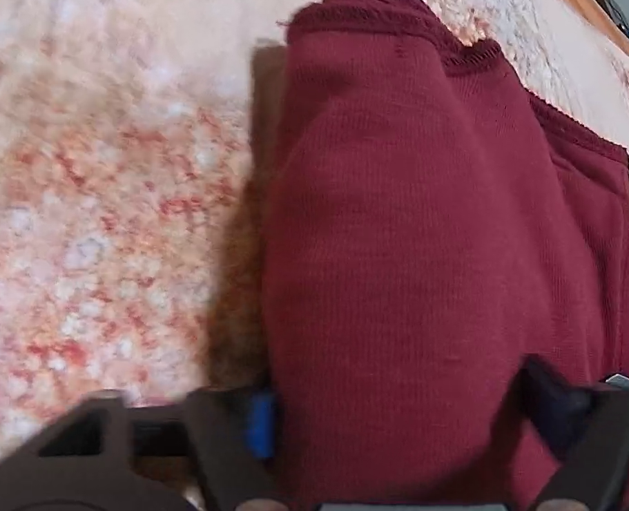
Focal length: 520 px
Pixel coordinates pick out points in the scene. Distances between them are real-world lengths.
The vector from the spot at (496,67) to the spot at (553,490) has a length of 15 cm.
The vector from the spot at (403,141) to the spot at (11,94) has a length of 10 cm.
The vector from the spot at (428,380) to the spot at (176,387) has a length of 6 cm.
Comparing the spot at (553,490) with the spot at (176,387), the object at greater depth is the spot at (176,387).
In camera coordinates, the spot at (11,94) has a depth of 11 cm.
